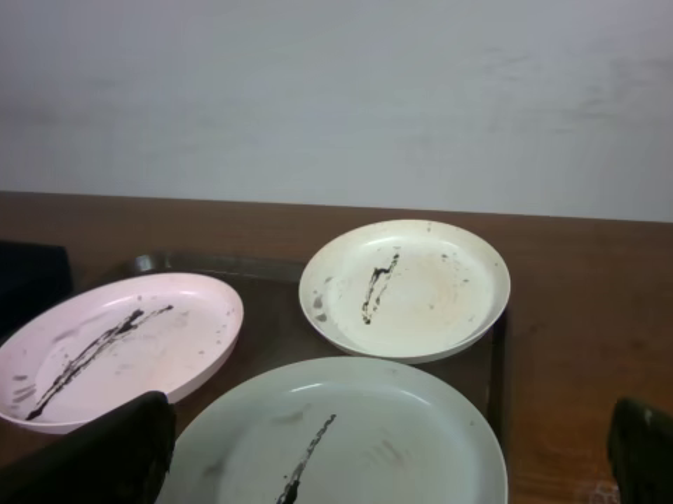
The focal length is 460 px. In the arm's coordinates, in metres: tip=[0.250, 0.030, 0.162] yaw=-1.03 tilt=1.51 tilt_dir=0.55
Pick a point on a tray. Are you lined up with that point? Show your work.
Tray: pixel (278, 342)
Spot straight below the gripper: below the image
Gap right in the image ≈ -0.102 m
Gap up in the image ≈ 0.238 m
Image right, in the arm's axes = (cos(yaw), sin(yaw)) = (cos(-1.03), sin(-1.03)) = (0.515, -0.857)
Image up, in the arm's axes = (-sin(yaw), cos(yaw)) = (0.857, 0.515)
Move = gap right * image right + gap up * image up = -0.102 * (0.515, -0.857) + 0.238 * (0.857, 0.515) = (0.151, 0.210) m
Goal = tip + move = (0.250, 0.030) + (0.151, 0.210) = (0.401, 0.240) m
Length of the move = sqrt(0.151^2 + 0.210^2) = 0.259 m
Lined up (within 0.02 m)? 0.259 >= 0.02, so no
